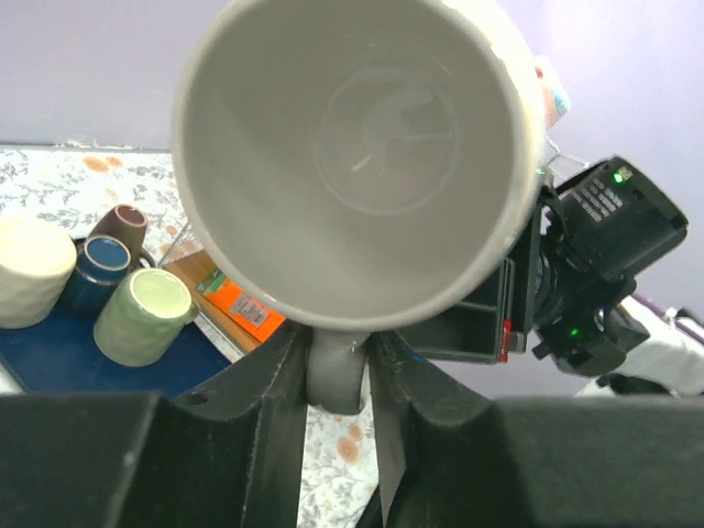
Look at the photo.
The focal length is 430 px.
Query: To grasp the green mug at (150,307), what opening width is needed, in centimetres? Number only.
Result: 11.6
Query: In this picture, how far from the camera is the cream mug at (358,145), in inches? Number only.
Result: 4.9
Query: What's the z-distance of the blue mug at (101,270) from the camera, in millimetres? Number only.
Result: 470
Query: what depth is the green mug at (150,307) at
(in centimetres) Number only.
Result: 46.4
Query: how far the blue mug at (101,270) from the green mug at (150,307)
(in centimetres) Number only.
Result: 7.0
